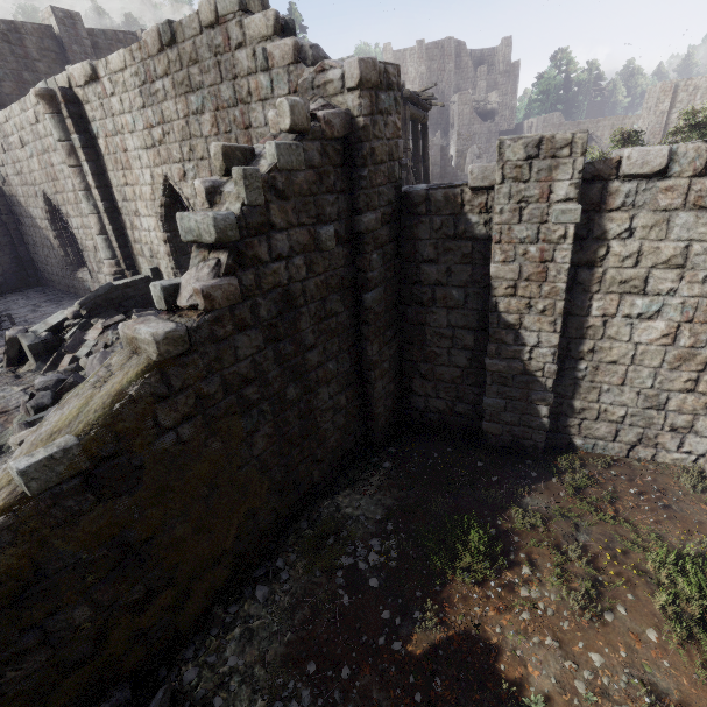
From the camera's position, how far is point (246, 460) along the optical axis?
5.85 m

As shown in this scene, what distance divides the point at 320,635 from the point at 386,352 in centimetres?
519

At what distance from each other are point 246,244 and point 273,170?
1.10 m

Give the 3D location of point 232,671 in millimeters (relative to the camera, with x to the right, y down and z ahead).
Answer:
(-1644, 4321, 5041)

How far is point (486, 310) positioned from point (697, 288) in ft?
11.2

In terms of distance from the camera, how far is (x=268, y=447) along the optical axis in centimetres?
622

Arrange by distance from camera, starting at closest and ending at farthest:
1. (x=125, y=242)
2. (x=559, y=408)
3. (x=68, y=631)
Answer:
(x=68, y=631) < (x=559, y=408) < (x=125, y=242)

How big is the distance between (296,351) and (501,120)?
70875 millimetres

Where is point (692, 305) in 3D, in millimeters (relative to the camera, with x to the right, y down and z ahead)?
(5905, -830, 6452)

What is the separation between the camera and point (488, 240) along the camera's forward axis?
715cm

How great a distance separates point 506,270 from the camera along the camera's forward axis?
689 centimetres

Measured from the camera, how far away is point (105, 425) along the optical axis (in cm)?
405

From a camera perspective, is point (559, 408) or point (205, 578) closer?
point (205, 578)

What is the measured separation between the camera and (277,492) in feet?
21.3

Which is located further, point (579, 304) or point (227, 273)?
point (579, 304)

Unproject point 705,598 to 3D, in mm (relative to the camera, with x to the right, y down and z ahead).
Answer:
(4845, 3370, 5066)

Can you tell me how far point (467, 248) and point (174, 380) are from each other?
5.76 m

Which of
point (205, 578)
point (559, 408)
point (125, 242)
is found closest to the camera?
point (205, 578)

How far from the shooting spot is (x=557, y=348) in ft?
23.7

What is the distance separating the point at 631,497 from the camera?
23.3ft

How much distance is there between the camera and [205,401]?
198 inches

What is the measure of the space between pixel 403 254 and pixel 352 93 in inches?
118

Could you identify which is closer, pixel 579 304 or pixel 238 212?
pixel 238 212
